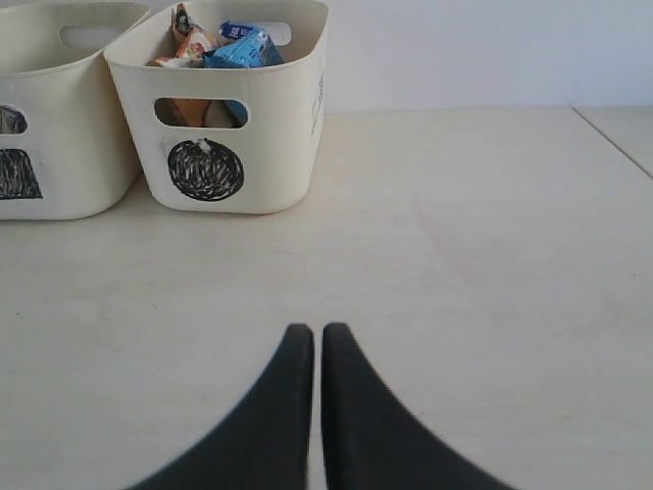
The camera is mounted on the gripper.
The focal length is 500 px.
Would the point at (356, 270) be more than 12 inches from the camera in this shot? yes
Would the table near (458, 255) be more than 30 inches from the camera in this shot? no
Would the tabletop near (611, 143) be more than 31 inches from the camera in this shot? no
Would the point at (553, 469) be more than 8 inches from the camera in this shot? yes
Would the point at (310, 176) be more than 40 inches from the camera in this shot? no
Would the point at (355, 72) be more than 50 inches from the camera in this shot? no
